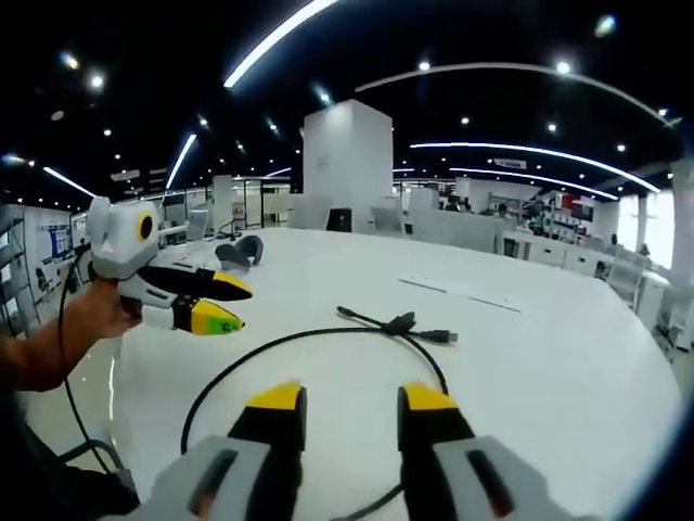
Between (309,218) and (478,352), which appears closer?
(478,352)

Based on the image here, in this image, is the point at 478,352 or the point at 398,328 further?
the point at 398,328

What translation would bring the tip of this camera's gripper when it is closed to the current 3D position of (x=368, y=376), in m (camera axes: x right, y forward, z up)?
(0.010, 0.104, -0.052)

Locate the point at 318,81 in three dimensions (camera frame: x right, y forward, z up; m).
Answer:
(-0.399, 2.159, 2.544)

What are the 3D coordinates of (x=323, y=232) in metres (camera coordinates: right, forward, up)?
(-0.158, 1.412, 0.276)

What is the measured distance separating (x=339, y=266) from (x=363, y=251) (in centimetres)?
23.4

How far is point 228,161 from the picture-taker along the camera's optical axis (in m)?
4.915

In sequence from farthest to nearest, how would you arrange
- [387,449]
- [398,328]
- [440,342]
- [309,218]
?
1. [309,218]
2. [398,328]
3. [440,342]
4. [387,449]

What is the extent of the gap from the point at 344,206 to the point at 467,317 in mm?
2897

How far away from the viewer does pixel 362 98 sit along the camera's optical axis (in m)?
2.612

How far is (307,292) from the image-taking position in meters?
0.467

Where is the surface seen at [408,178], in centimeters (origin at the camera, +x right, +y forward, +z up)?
(158.1, 555.8, 262.0)

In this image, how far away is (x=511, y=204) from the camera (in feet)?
15.413

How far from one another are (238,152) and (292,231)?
182.77 inches

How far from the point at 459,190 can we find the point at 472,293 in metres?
6.122

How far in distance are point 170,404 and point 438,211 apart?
1.296 metres

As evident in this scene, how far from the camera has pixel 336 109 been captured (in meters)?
2.619

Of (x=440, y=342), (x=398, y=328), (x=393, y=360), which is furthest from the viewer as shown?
(x=398, y=328)

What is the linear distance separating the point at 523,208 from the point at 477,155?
6.028 ft

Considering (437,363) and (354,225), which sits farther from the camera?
(354,225)

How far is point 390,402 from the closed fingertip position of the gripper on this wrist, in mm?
97

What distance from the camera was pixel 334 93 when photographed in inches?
95.94

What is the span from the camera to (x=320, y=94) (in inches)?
96.69

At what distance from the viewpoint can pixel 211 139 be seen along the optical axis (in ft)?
11.319

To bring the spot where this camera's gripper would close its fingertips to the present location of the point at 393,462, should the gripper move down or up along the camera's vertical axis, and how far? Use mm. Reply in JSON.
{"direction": "down", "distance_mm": 86}

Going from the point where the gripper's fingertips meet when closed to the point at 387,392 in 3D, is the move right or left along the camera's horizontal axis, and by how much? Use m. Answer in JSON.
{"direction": "right", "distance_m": 0.028}

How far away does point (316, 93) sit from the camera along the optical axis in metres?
2.454
